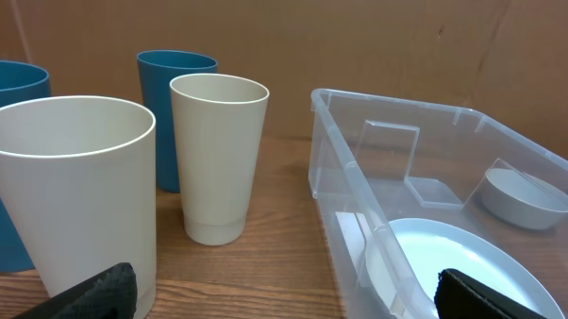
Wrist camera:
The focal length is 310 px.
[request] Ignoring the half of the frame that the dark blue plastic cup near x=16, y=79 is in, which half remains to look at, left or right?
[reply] right
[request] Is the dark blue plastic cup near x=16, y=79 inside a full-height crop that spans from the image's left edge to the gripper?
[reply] yes
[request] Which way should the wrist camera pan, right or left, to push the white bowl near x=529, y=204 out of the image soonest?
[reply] left
